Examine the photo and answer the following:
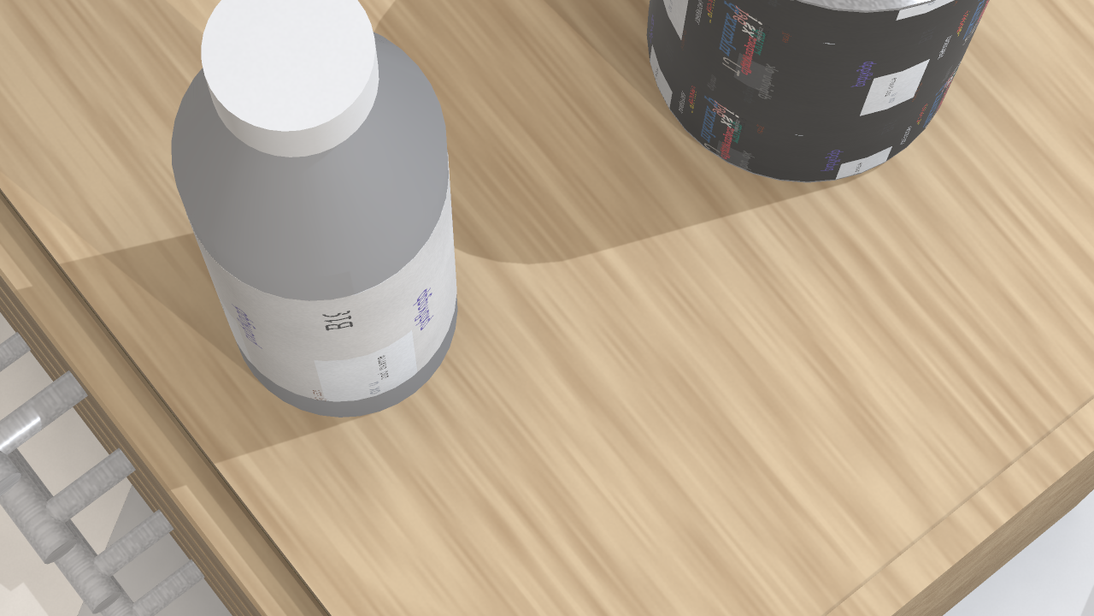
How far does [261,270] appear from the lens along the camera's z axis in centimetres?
47.1

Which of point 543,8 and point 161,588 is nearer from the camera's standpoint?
point 543,8

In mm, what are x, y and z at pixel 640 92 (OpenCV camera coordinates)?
(22, -51, 598)

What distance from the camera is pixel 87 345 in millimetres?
590

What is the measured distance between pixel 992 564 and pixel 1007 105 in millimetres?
238

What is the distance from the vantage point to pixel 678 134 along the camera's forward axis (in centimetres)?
59.6

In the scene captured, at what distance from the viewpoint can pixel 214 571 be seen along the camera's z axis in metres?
0.69

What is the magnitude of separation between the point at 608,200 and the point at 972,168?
0.09 metres

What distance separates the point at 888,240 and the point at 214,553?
17.3 centimetres

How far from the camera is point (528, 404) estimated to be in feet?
1.89

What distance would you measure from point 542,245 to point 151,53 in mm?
105

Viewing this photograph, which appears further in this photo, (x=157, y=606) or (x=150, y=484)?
(x=157, y=606)

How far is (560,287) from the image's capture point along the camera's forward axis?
58.4 cm

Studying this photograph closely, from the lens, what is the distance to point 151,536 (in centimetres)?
78.1

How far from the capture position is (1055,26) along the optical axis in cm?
60.5

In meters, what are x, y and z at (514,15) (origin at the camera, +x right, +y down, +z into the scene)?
(-0.008, -0.070, 0.603)

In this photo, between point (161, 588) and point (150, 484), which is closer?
point (150, 484)

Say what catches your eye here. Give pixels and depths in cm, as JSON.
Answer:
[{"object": "bottle", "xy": [320, 202], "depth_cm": 45.4}]
